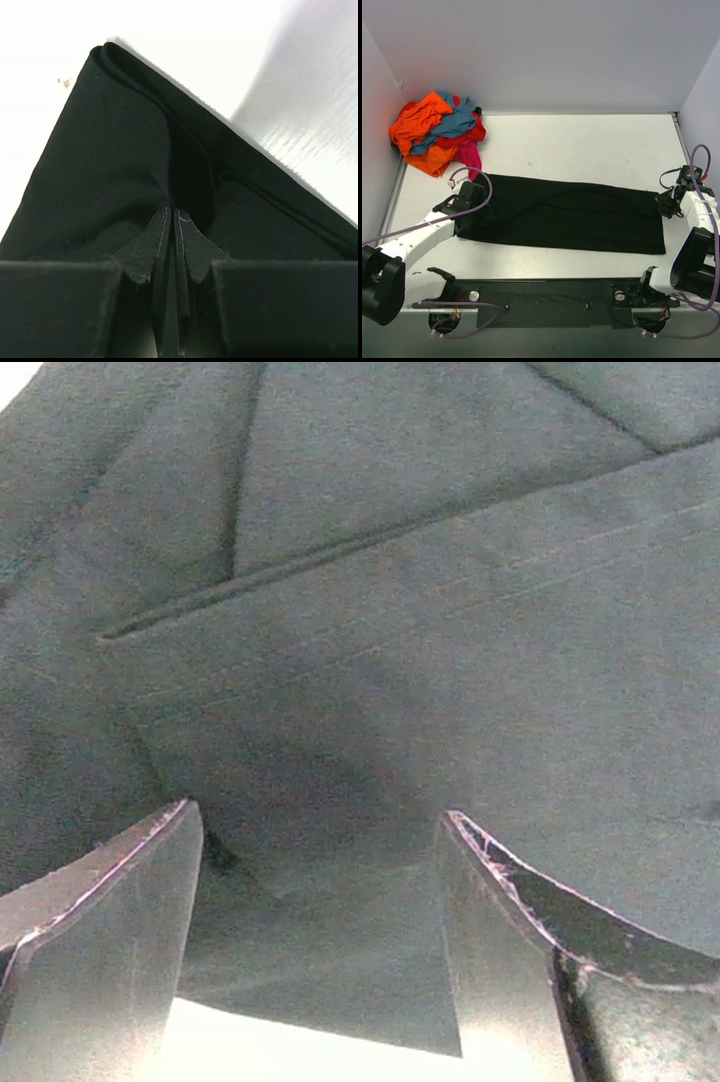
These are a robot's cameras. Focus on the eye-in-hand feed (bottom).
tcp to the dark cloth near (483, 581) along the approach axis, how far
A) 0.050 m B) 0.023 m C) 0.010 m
A
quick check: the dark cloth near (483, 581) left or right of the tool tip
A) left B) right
B
